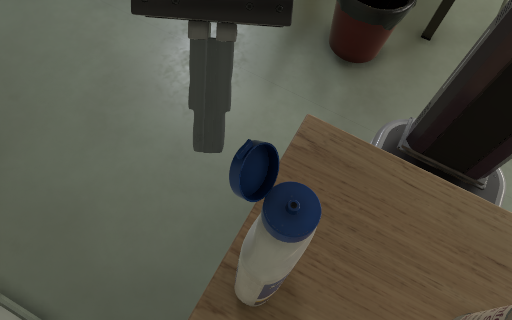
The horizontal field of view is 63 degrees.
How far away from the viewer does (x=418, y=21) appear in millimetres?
1819

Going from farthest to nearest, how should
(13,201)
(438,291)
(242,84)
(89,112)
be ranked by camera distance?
1. (242,84)
2. (89,112)
3. (13,201)
4. (438,291)

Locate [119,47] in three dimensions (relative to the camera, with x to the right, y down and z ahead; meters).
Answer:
(-0.532, -0.439, 1.621)

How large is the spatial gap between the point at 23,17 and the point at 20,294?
1.085 meters

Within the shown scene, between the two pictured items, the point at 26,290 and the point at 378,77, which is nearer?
the point at 26,290

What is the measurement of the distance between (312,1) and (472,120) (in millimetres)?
1046

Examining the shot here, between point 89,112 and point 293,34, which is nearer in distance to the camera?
point 89,112

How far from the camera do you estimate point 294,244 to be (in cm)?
29.2

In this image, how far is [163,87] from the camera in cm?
155.3

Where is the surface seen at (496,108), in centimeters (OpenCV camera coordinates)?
(54.8, -11.7, 94.8)

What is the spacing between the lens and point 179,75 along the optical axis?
1584 millimetres

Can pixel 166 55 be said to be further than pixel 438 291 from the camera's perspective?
Yes

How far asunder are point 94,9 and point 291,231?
1.715 meters

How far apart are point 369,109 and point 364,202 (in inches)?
44.92

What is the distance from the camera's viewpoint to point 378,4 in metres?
1.656

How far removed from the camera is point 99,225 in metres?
1.299

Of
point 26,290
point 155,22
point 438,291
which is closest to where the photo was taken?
point 438,291

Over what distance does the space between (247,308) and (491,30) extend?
76.0 cm

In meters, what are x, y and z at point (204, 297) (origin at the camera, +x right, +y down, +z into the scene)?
(-0.055, 0.147, 0.445)

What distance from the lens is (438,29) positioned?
5.926 feet

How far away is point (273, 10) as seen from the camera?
24.7 centimetres

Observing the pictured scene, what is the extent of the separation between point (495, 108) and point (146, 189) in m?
1.020

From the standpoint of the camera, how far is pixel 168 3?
0.795ft
